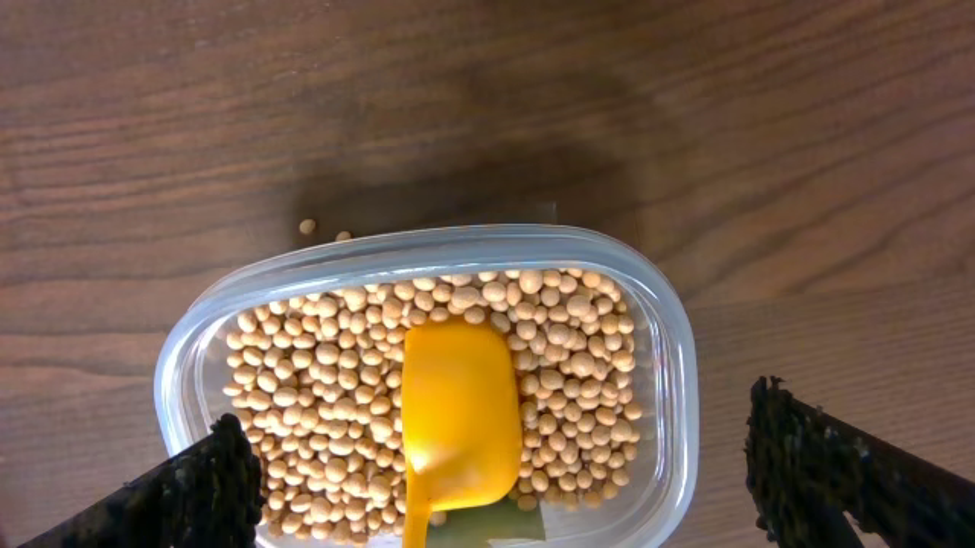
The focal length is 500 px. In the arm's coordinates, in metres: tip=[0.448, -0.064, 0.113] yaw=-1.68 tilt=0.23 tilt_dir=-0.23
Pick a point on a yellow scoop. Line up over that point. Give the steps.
Yellow scoop: at (462, 420)
Going straight down, the gripper lands at: (477, 342)
Gap right in the image ~ -0.006 m
Gap up in the image ~ -0.023 m
Image right, in the arm's axes = (cos(yaw), sin(yaw)) = (cos(-1.68), sin(-1.68)) = (-0.109, -0.994)
Image up, in the arm's axes = (-sin(yaw), cos(yaw)) = (0.994, -0.109)
Move = gap right * image right + gap up * image up = -0.006 * (-0.109, -0.994) + (-0.023) * (0.994, -0.109) = (-0.022, 0.008) m
New position = tip + move = (0.448, -0.064) + (-0.022, 0.008) = (0.426, -0.056) m
Distance to move = sqrt((-0.022)**2 + 0.008**2) = 0.023 m
Lined up before moving (within 0.02 m)? 0.023 >= 0.02, so no
